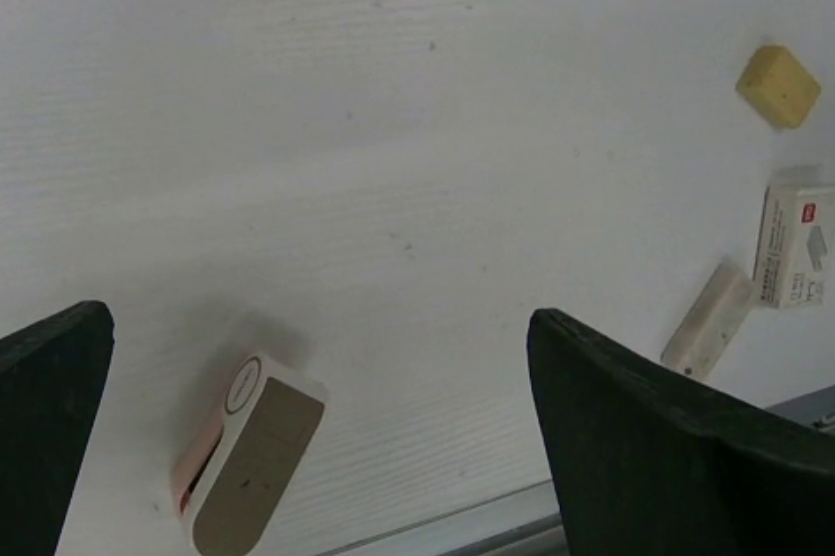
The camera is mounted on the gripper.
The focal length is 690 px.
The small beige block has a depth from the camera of 29.0 cm.
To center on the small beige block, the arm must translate right.
